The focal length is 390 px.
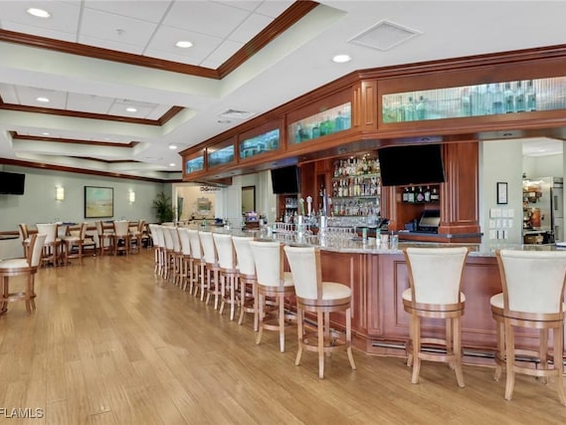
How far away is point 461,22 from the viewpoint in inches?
115

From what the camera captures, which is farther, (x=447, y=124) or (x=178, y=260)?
(x=178, y=260)

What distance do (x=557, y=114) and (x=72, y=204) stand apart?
13.5 m

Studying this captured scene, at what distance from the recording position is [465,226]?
6106 millimetres

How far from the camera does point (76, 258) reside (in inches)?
443

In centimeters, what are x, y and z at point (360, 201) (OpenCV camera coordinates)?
(153, -22, 767)

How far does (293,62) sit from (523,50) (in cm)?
205

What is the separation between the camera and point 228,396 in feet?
9.38

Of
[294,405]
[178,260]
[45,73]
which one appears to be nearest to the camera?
[294,405]

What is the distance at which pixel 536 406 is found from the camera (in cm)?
265

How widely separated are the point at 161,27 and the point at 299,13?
1368mm

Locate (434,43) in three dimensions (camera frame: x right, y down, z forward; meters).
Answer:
(1.29, -1.44, 3.29)

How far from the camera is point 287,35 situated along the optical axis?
3.57 m

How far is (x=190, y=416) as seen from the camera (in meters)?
2.60

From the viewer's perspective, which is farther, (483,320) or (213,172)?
(213,172)

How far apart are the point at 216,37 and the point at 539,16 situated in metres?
2.82

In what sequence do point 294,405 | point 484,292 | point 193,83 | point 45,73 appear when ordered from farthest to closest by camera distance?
point 193,83, point 45,73, point 484,292, point 294,405

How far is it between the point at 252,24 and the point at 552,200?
9.22 m

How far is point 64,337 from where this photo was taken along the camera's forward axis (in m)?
4.27

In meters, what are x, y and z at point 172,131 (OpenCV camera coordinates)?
(-1.99, -1.46, 7.11)

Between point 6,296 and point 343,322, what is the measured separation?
4.48 m

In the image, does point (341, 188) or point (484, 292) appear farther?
point (341, 188)

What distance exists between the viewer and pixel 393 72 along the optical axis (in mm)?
3849
